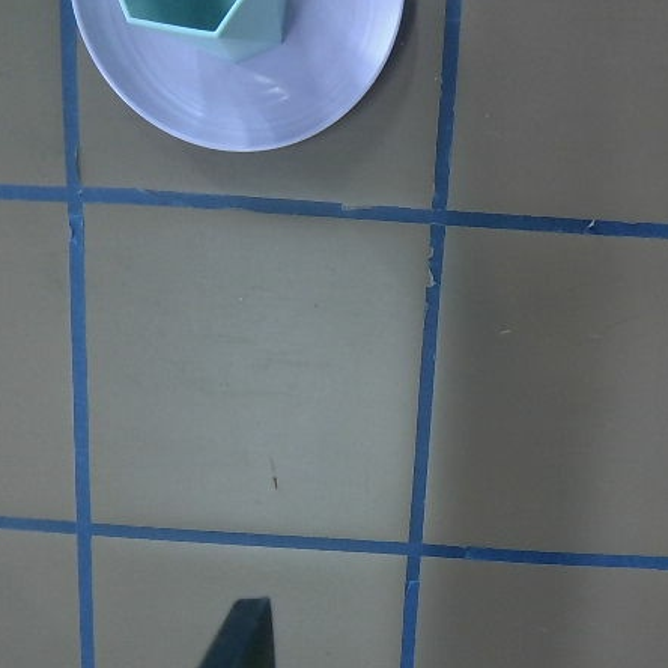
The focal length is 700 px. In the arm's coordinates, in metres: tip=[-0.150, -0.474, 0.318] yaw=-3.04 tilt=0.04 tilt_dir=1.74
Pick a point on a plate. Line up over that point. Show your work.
Plate: pixel (270, 101)
Going straight down, the gripper lands at: (446, 369)
Gap right in the picture ~ -0.109 m
Gap up in the picture ~ 0.179 m
Picture right, in the arm's axes = (cos(yaw), sin(yaw)) = (cos(-3.04), sin(-3.04)) = (-0.995, -0.101)
Picture up, in the arm's axes = (-sin(yaw), cos(yaw)) = (0.101, -0.995)
Move = gap right * picture right + gap up * picture up = -0.109 * (-0.995, -0.101) + 0.179 * (0.101, -0.995) = (0.127, -0.167) m
Goal = tip + move = (-0.150, -0.474) + (0.127, -0.167) = (-0.023, -0.641) m
Length of the move = sqrt(0.127**2 + (-0.167)**2) = 0.210 m
Lined up before the move (within 0.02 m)? 0.210 >= 0.02, so no
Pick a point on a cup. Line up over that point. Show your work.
Cup: pixel (233, 27)
Going straight down, the gripper lands at: (446, 369)
Gap right in the picture ~ -0.108 m
Gap up in the picture ~ 0.198 m
Picture right, in the arm's axes = (cos(yaw), sin(yaw)) = (cos(-3.04), sin(-3.04)) = (-0.995, -0.101)
Picture up, in the arm's axes = (-sin(yaw), cos(yaw)) = (0.101, -0.995)
Move = gap right * picture right + gap up * picture up = -0.108 * (-0.995, -0.101) + 0.198 * (0.101, -0.995) = (0.127, -0.186) m
Goal = tip + move = (-0.150, -0.474) + (0.127, -0.186) = (-0.023, -0.660) m
Length of the move = sqrt(0.127**2 + (-0.186)**2) = 0.225 m
Lined up before the move (within 0.02 m)? 0.225 >= 0.02, so no
